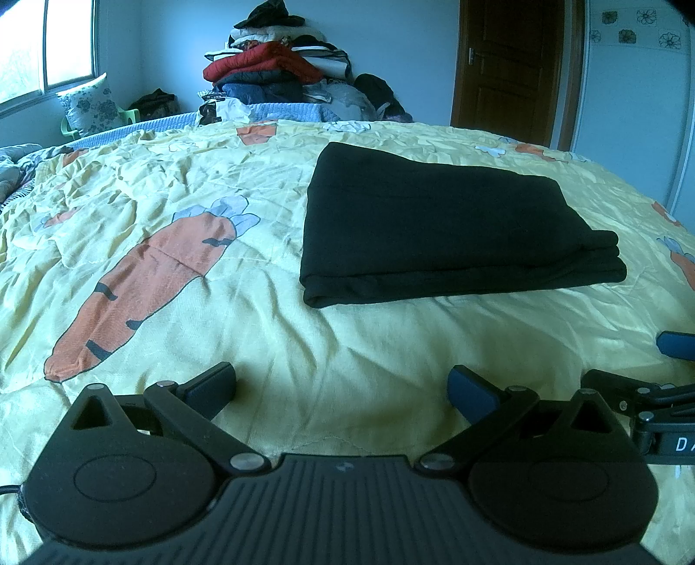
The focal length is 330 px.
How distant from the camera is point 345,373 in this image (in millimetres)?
147

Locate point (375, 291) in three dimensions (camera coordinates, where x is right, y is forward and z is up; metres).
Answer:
(0.016, 0.181, 0.000)

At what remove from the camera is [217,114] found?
2.602ft

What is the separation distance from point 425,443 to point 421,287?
3.62 inches

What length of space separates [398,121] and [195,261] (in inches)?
83.57

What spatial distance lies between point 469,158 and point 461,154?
2.2cm

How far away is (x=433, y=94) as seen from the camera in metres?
2.02

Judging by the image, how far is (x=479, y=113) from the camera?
2.02m

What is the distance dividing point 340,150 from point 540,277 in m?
0.23

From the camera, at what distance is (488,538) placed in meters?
0.04

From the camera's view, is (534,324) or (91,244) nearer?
(534,324)

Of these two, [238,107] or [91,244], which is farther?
[238,107]

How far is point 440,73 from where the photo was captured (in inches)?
75.26

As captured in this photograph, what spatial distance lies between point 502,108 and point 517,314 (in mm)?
2512

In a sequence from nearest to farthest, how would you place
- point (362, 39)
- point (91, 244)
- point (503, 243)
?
point (503, 243), point (91, 244), point (362, 39)

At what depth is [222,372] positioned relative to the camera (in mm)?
124

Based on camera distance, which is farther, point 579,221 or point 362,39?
point 362,39

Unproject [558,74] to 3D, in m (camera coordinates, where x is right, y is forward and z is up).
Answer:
(1.615, 1.625, 1.650)

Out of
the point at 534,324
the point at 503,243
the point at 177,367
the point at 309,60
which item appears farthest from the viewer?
the point at 309,60

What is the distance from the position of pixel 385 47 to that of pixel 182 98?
1.71m

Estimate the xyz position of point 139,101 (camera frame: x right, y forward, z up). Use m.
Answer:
(-1.725, 1.927, 1.585)

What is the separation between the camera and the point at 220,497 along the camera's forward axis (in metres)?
0.05

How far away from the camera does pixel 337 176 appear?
0.911 ft
